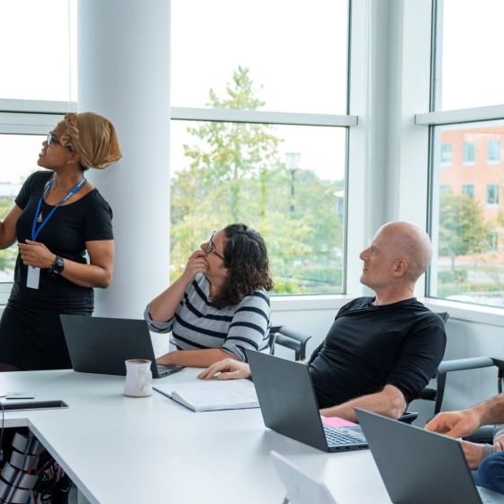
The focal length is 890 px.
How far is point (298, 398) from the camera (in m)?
2.148
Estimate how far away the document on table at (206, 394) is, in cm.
264.1
